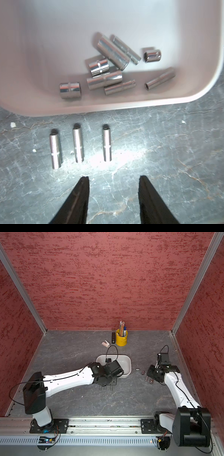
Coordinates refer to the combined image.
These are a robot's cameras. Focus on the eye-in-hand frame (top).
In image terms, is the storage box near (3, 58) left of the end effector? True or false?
True
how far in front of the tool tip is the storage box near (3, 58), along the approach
7.4 cm
